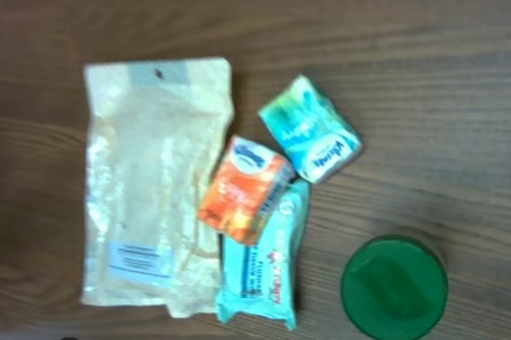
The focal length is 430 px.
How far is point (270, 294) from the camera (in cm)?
34.2
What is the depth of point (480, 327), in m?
0.33
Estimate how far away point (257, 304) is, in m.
0.35
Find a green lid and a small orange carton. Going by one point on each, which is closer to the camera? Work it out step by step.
Green lid: pixel (396, 273), depth ≈ 25.7 cm
Small orange carton: pixel (256, 171), depth ≈ 32.8 cm
Compare the depths: 25.7 < 32.8
Closer to the camera: green lid
